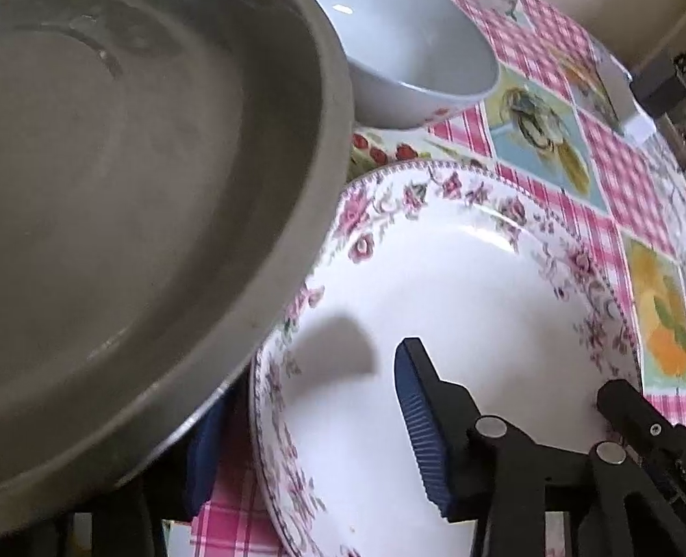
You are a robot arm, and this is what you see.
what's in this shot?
A gripper is by a large metal dish and a white plate with a pink floral rim, with a white bowl behind them on a patterned tablecloth.
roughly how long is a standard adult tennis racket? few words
About 69 cm
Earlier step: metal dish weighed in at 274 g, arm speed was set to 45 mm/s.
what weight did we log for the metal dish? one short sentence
The metal dish was logged at 274 g.
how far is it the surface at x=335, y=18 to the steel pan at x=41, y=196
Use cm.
16.2
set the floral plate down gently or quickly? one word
Gently
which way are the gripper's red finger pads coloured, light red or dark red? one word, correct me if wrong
Blue
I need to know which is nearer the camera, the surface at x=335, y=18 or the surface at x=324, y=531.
surface at x=324, y=531
